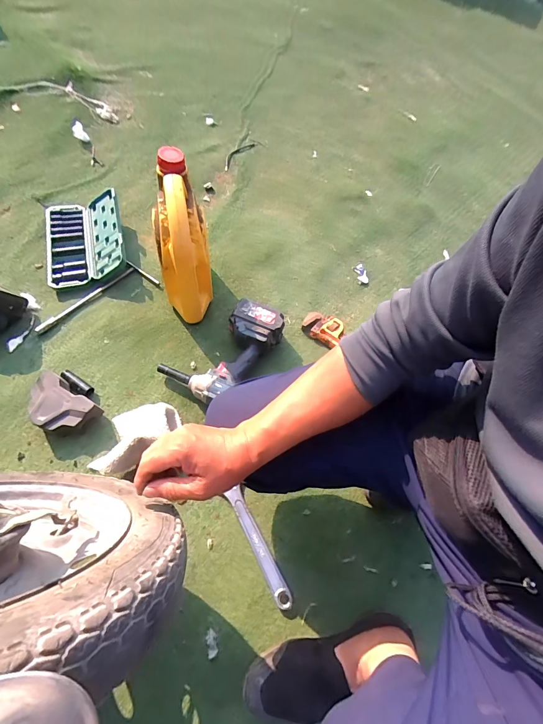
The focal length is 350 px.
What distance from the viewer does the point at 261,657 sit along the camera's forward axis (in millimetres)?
552

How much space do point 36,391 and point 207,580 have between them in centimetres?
49.3

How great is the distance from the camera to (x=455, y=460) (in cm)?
34.8

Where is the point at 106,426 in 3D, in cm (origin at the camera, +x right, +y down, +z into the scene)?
(-34.1, 13.4, 71.8)

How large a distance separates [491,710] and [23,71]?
2.12 m

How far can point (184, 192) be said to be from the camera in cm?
69.8

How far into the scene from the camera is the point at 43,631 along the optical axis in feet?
0.70

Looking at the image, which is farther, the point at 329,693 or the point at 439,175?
the point at 439,175

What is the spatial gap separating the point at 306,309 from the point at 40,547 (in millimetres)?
721

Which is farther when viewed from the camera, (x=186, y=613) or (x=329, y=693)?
(x=186, y=613)

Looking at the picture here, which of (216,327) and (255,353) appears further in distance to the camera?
(216,327)

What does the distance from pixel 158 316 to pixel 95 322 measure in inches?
5.91

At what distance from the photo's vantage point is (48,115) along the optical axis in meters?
1.21

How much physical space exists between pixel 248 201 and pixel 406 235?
0.52 metres

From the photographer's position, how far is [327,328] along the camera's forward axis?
0.87 metres

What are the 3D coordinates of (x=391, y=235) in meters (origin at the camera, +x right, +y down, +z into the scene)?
(0.378, -0.400, 1.101)

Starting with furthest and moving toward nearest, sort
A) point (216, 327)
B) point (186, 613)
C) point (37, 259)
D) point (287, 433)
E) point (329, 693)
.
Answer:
point (37, 259)
point (216, 327)
point (186, 613)
point (329, 693)
point (287, 433)

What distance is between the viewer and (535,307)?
226 mm

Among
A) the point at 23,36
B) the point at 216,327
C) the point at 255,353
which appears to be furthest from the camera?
the point at 23,36

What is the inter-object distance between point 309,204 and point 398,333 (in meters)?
0.94

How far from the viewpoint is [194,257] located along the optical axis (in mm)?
711

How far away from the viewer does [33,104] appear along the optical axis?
1222 mm

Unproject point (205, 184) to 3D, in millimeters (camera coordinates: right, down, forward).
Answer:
(-217, -583, 1143)
